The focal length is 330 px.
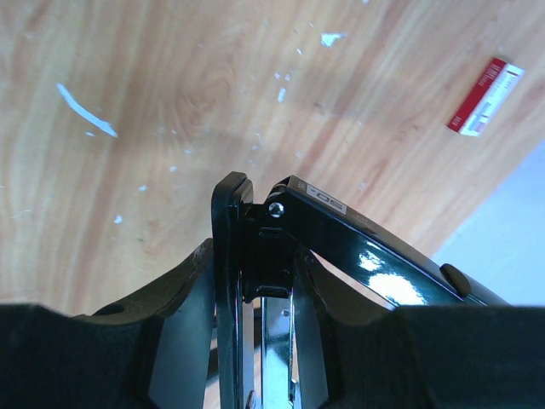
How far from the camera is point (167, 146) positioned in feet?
0.612

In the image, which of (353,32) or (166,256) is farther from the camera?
(166,256)

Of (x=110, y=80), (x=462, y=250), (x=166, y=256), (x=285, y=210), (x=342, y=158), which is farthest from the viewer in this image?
(x=462, y=250)

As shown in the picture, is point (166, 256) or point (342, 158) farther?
point (342, 158)

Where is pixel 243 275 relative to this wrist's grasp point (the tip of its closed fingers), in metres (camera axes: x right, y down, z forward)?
(-0.004, 0.011, -0.010)

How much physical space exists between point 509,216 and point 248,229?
0.550 metres

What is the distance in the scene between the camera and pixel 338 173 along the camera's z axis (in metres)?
0.287

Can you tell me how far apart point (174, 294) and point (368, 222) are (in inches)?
3.49

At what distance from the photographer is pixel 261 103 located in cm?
19.9

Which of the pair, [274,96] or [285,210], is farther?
[274,96]

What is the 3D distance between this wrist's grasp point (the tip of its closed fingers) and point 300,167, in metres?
0.121

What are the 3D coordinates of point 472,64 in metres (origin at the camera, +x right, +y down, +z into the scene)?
(0.172, -0.117, 0.279)

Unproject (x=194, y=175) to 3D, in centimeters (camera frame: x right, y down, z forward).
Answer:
(-4.8, -1.7, 21.1)

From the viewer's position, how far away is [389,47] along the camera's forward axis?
0.220m

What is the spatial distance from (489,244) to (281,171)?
467 mm

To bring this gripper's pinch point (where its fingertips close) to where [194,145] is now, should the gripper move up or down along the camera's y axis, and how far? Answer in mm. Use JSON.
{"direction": "up", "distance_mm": 53}

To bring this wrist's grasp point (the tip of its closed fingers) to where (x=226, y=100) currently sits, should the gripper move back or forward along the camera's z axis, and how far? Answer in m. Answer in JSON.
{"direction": "forward", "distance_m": 0.037}

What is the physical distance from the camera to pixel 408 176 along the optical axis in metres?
0.356

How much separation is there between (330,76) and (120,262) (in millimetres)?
188

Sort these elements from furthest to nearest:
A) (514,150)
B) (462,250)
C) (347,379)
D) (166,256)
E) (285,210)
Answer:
(462,250), (514,150), (166,256), (285,210), (347,379)

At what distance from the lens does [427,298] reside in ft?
0.439

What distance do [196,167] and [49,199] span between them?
0.080 metres

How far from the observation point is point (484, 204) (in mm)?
549

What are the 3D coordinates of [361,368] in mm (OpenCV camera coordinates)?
(13, 24, 48)

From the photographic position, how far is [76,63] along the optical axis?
138mm

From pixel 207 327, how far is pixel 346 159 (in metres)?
0.206

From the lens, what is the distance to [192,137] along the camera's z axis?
0.191 metres
